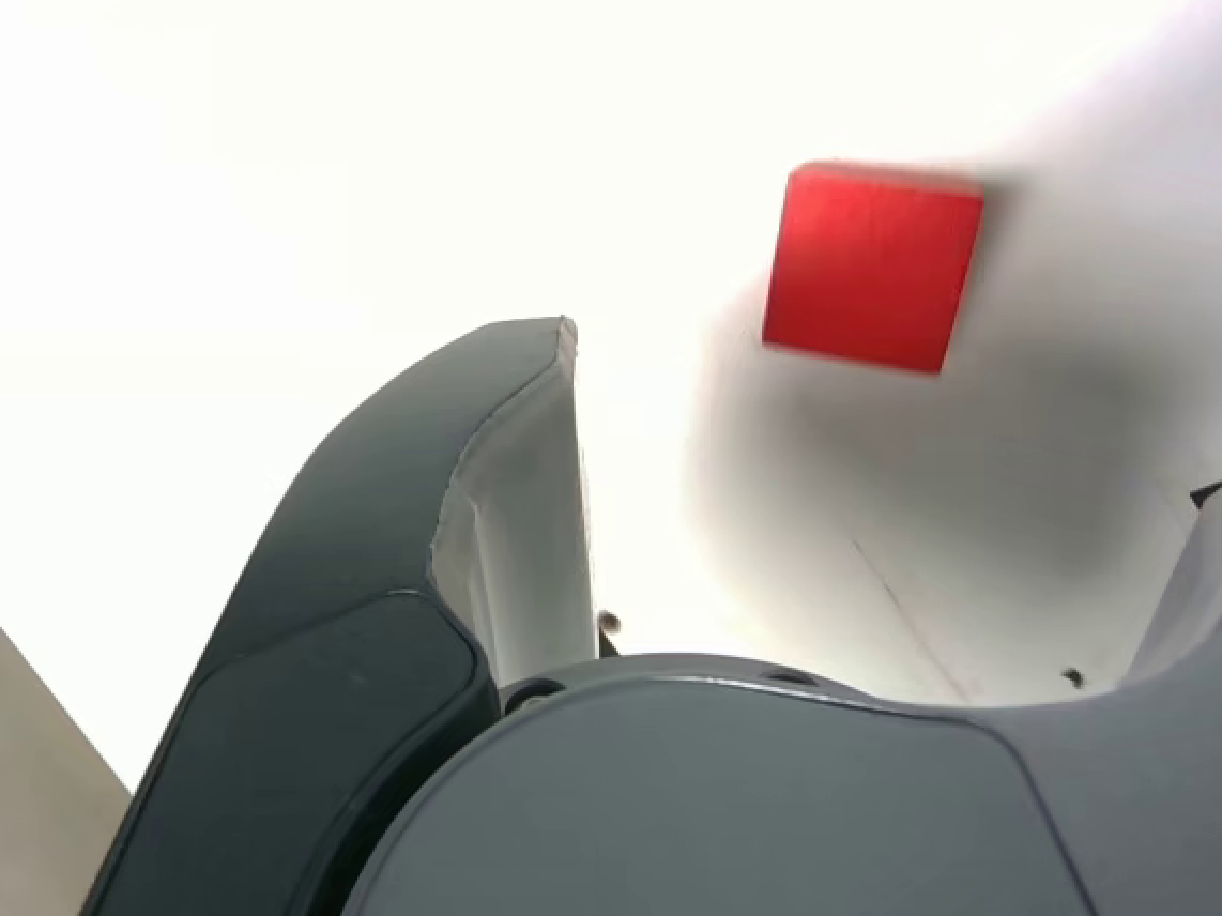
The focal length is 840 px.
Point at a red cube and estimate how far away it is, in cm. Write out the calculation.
Location: (876, 266)
Opposite edges: (777, 246), (967, 278)
Size in the image = √((967 − 777)² + (278 − 246)²) = 193 px
Physical size ≈ 4.0 cm
Depth = focal length × physical size / size in the image = 840 × 4.0 / 193 = 17.4 cm
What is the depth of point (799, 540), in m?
0.252
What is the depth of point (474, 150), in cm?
24.4
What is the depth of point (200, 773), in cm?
6.4
